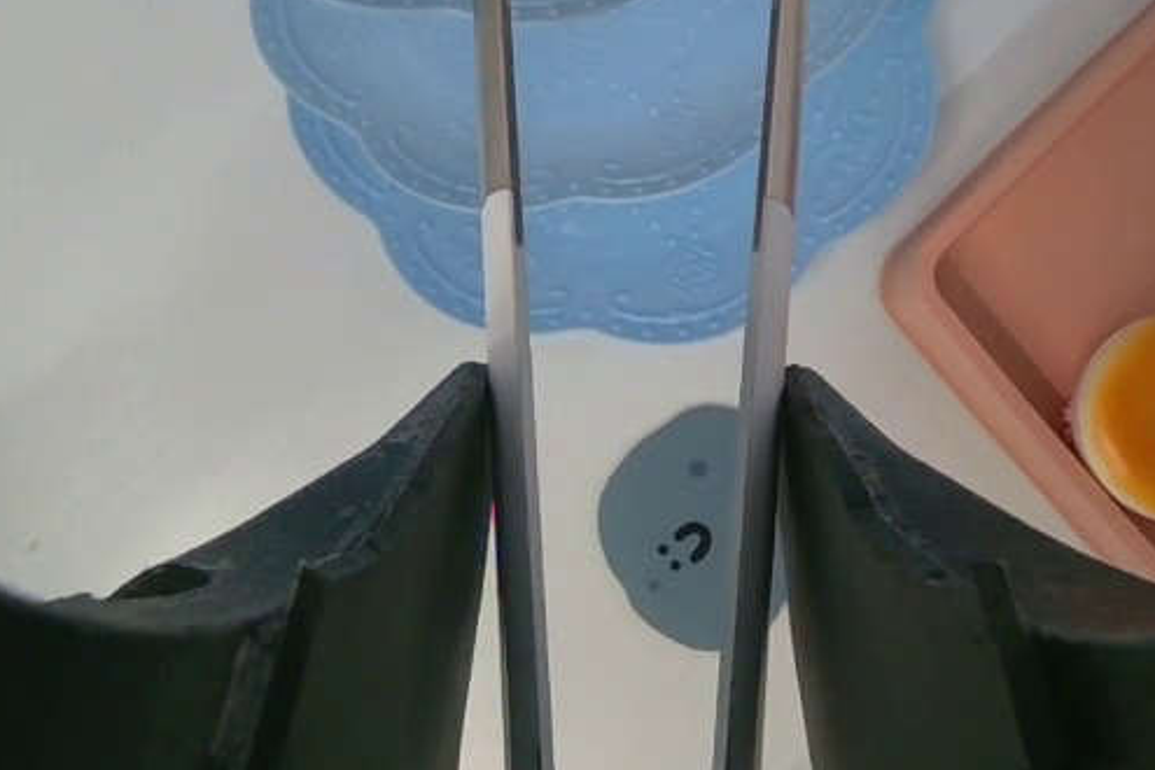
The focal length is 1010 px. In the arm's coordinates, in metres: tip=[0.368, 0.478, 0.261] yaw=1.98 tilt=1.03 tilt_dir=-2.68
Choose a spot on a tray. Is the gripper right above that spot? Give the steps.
Tray: at (1072, 246)
Going straight down, the gripper lands at: (696, 399)
Error right in the picture ≈ 0.142 m
Error up in the picture ≈ 0.056 m
Picture right, in the arm's axes = (cos(yaw), sin(yaw)) = (cos(1.98), sin(1.98)) = (-0.398, 0.917)
Picture up, in the arm's axes = (-sin(yaw), cos(yaw)) = (-0.917, -0.398)
Move = error right * picture right + error up * picture up = 0.142 * (-0.398, 0.917) + 0.056 * (-0.917, -0.398) = (-0.108, 0.108) m
Goal = tip + move = (0.368, 0.478) + (-0.108, 0.108) = (0.260, 0.586) m
Length of the move = sqrt((-0.108)^2 + 0.108^2) = 0.153 m
Lined up (within 0.02 m)? 0.153 >= 0.02, so no
